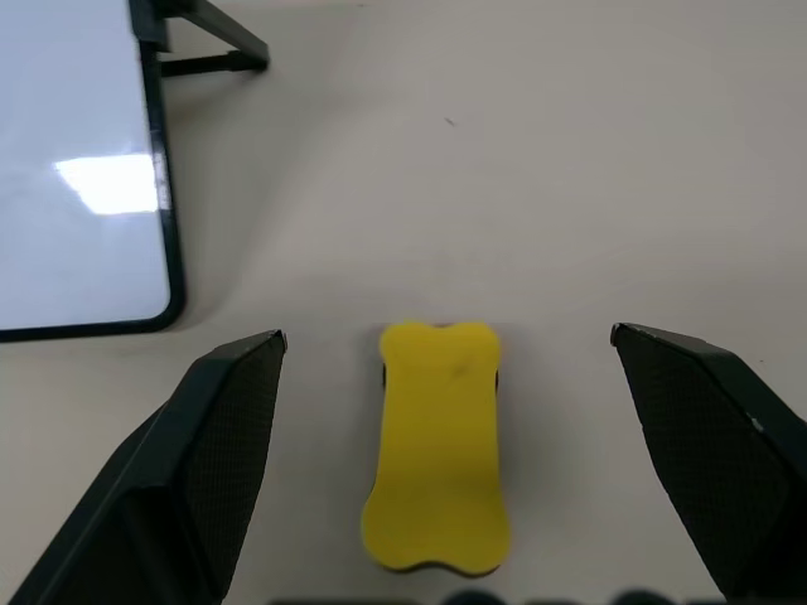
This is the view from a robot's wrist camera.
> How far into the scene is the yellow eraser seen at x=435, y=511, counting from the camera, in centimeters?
Close to 12.2 centimeters.
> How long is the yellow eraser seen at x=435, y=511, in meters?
It measures roughly 0.060 meters.
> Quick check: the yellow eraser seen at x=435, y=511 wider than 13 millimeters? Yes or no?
yes
